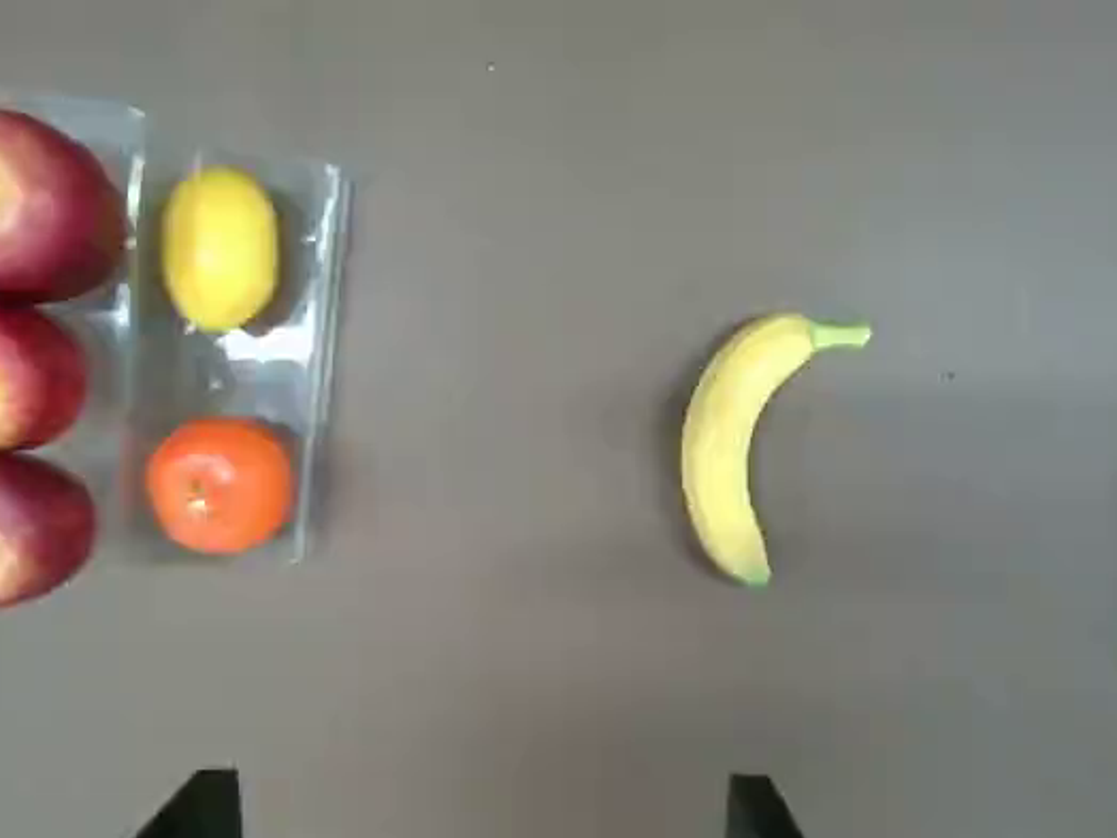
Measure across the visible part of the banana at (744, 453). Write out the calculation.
Actual span ~ 14.8 cm
Edges: (705, 548), (802, 316)
Span in pixels = sqrt((802 - 705)**2 + (548 - 316)**2) = 251 px
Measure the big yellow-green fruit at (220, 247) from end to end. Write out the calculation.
Actual span ~ 8.3 cm
Edges: (220, 167), (220, 329)
Span in pixels = 329 - 167 = 162 px
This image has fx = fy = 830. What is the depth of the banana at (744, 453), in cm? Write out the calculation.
Distance from the camera = focal length * actual span / span in pixels = 830 * 14.8 / 251 = 48.9 cm
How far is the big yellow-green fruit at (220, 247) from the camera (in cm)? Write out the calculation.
Distance from the camera = focal length * actual span / span in pixels = 830 * 8.3 / 162 = 42.5 cm
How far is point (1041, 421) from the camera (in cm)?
52.1
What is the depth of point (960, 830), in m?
0.570
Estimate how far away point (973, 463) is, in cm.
52.5
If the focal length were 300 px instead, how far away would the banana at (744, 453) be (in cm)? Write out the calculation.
Distance from the camera = focal length * actual span / span in pixels = 300 * 14.8 / 251 = 17.7 cm
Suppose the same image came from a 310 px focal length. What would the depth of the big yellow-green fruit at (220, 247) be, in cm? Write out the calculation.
Distance from the camera = focal length * actual span / span in pixels = 310 * 8.3 / 162 = 15.9 cm
